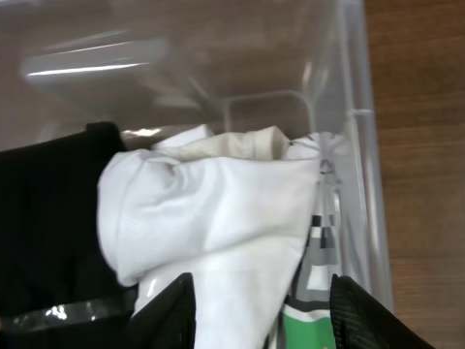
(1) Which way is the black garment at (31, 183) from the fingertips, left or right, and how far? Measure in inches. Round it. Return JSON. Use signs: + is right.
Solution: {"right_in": -6}
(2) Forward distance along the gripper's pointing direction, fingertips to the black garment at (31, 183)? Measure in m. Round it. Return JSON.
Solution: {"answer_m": 0.10}
